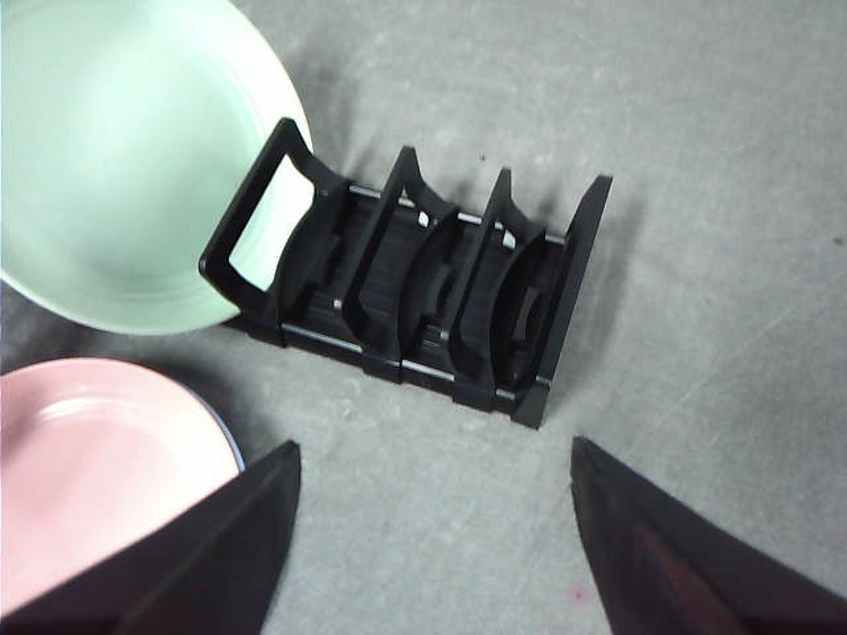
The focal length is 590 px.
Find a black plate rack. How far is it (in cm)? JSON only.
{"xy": [401, 285], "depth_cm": 33.3}
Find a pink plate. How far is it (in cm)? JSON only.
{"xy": [110, 449], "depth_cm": 34.5}
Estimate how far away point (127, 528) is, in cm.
32.7
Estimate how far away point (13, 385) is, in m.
0.330
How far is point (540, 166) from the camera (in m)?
0.405
